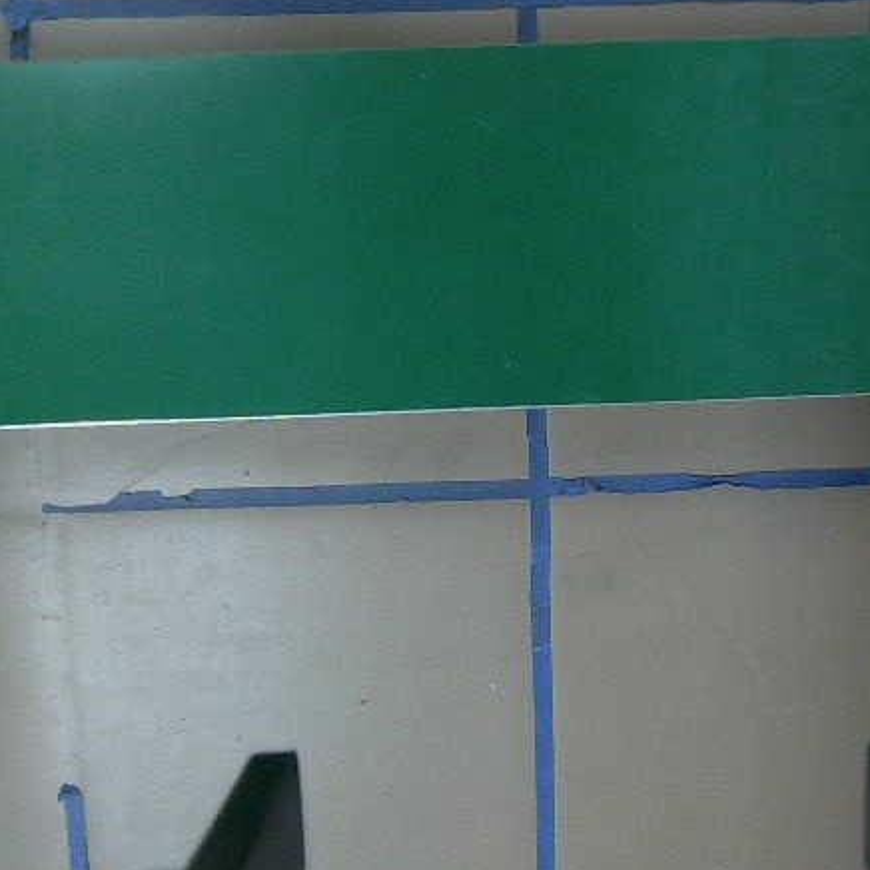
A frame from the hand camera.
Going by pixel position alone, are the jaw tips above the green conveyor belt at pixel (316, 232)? no
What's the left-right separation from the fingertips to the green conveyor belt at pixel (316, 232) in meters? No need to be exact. left: 0.09m
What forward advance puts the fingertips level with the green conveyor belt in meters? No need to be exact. 0.24m
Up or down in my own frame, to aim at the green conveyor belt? up
